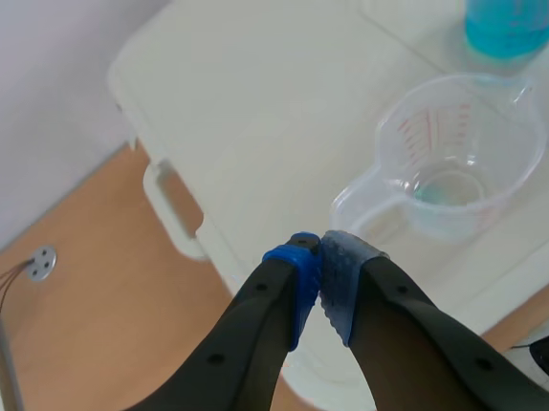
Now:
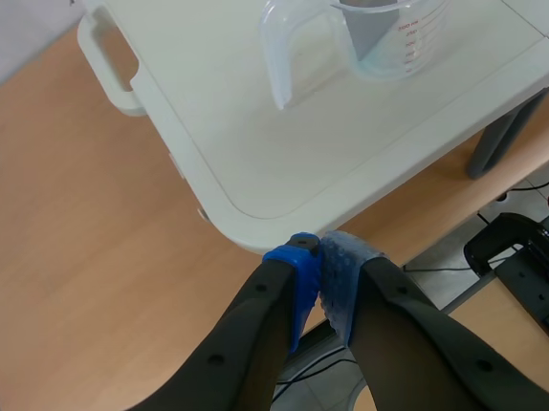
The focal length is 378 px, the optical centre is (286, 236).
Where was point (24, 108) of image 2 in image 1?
[82, 221]
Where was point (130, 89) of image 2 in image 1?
[195, 237]
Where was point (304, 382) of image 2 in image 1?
out of view
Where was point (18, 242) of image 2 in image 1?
[75, 354]
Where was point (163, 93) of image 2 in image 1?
[229, 247]
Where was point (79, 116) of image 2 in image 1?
[132, 227]
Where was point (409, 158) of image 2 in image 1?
[487, 317]
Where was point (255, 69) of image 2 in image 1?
[319, 222]
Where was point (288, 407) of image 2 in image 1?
out of view
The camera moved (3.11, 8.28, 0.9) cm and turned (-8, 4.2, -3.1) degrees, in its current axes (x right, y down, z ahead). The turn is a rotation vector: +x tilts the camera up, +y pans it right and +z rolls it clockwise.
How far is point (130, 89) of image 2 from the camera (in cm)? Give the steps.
Same point in image 1: (195, 237)
Lens distortion: small
With the camera's turn undone = (195, 237) rotated by (8, -4.2, 3.1) degrees = (165, 177)
Shift in y = 177 − 89 = 88 px
Pixels from centre = 177 − 236 = -59 px
Depth = (focal length × move down − pixels from centre × move ahead) / shift = (378 × 8.28 − (-59) × 0.9) / 88 = (3129.84 − (-53.1)) / 88 = 3182.94 / 88 = 36.2 cm
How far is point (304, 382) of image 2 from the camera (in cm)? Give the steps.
Same point in image 1: out of view, so can't triangulate
Depth by eye ≈ 117.0 cm
